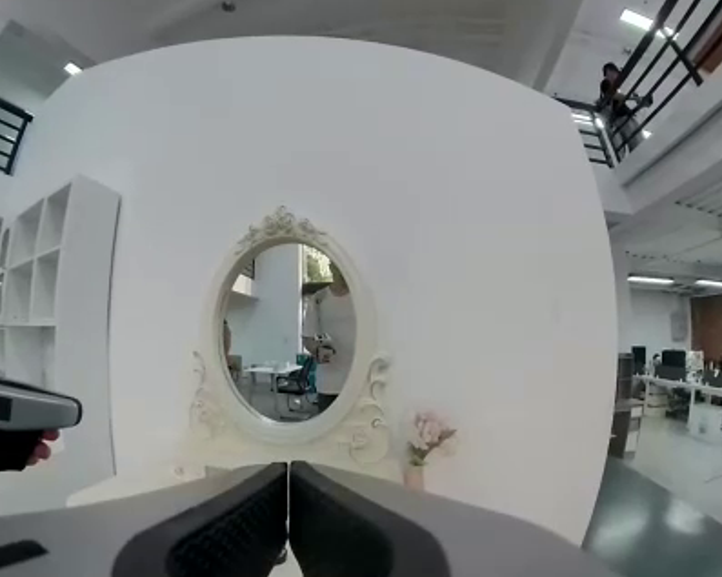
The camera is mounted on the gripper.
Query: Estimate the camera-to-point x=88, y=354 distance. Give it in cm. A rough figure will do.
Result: 75
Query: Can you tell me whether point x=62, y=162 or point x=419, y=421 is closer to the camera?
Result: point x=419, y=421
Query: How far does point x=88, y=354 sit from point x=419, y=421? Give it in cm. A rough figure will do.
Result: 125
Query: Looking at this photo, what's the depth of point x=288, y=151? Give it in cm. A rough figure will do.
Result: 88
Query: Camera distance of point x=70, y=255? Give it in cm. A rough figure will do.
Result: 72
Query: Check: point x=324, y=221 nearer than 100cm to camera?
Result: Yep.
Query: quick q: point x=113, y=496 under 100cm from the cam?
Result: Yep.
